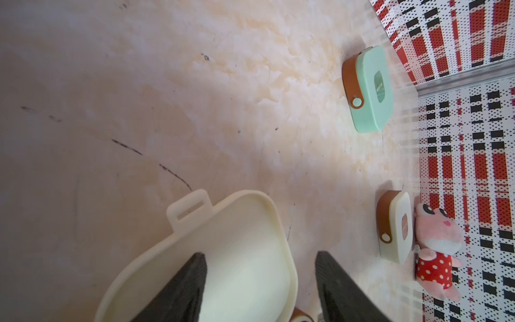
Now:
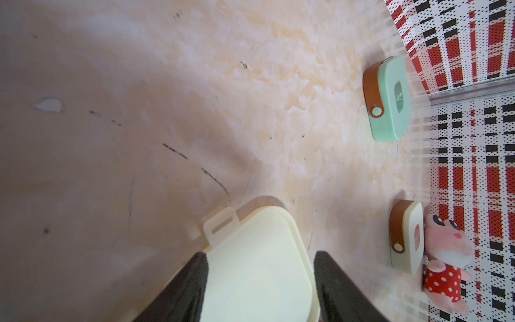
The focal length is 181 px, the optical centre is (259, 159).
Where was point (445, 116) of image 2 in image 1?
[433, 106]
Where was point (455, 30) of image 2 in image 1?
[437, 20]
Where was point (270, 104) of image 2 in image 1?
[237, 96]
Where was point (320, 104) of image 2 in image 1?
[295, 96]
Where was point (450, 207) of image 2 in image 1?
[440, 196]
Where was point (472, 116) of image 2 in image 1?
[459, 104]
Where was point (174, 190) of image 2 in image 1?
[127, 187]
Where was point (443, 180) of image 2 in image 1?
[433, 170]
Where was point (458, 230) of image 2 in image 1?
[448, 217]
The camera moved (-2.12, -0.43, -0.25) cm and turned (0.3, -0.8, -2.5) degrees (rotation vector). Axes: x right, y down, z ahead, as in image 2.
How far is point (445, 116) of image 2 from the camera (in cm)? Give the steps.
In image 1: (433, 106)
Lens distortion: small
Without the rotation = (433, 106) rotated by (-0.3, 0.8, 2.5) degrees = (440, 114)
Parallax in x = 440 - 445 = -5 px, too small to triangulate
Depth by eye: about 61.1 cm
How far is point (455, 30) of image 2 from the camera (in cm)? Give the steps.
In image 1: (437, 20)
Lens distortion: small, but non-square pixels can throw off triangulation
Depth by eye: about 41.9 cm
